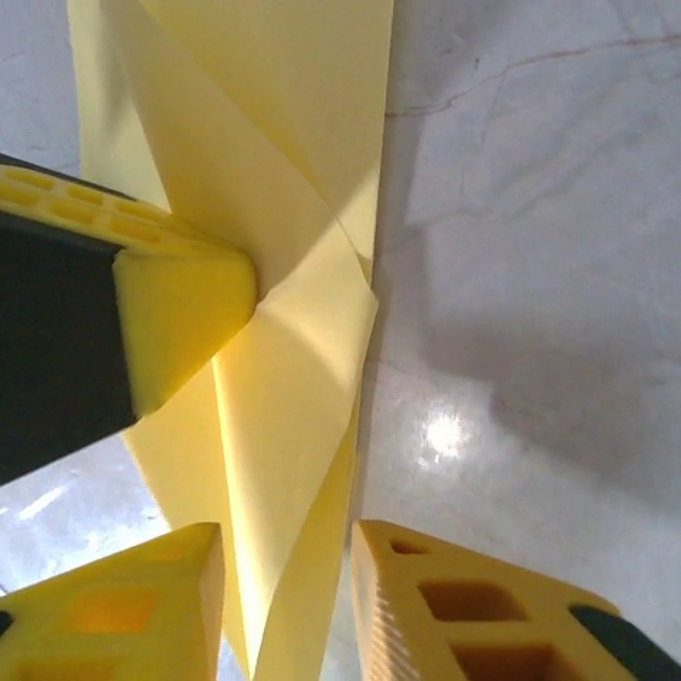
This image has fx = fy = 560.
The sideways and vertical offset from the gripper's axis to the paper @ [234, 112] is 1.1 centimetres left and 6.4 centimetres up.
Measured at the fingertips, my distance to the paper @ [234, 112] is 9.0 centimetres.
